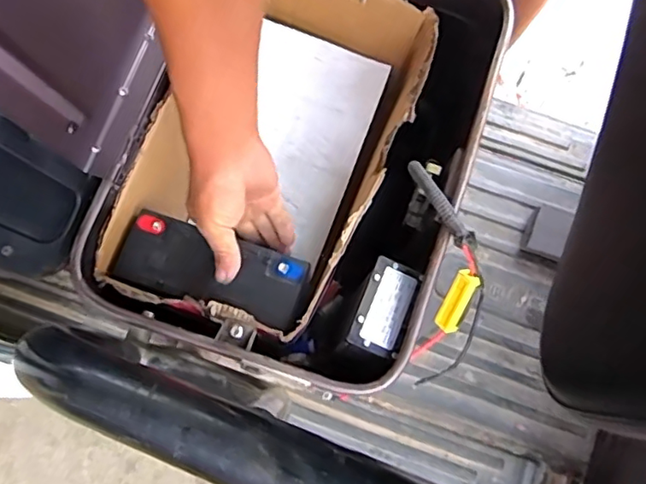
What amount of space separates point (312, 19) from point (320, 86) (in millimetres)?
74

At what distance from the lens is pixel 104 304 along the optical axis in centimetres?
47.3

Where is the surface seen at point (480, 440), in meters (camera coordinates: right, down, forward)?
(0.197, 0.249, 0.728)

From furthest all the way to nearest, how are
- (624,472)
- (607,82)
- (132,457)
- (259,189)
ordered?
(607,82), (132,457), (624,472), (259,189)

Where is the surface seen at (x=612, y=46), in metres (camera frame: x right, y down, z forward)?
(0.505, -0.342, 1.025)

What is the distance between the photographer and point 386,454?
71.6cm

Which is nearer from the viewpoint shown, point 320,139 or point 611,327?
point 611,327

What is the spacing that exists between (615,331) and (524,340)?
58.3cm

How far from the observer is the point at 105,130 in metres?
0.486

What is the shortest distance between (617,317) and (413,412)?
556 millimetres

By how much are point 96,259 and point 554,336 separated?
0.407m

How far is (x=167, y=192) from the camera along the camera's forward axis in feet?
1.909

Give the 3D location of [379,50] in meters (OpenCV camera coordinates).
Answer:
(0.064, -0.215, 0.653)

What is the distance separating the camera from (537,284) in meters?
0.772

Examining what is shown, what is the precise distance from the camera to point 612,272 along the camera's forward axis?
0.229 m

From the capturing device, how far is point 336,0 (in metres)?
0.612

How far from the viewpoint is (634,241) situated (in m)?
0.227

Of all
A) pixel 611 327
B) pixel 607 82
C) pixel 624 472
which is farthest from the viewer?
pixel 607 82

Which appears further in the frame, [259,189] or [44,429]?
[44,429]

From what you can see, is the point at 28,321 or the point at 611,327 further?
the point at 28,321

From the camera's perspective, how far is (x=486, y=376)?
2.454 feet

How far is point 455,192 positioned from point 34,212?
1.115ft

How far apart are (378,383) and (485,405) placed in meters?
0.343
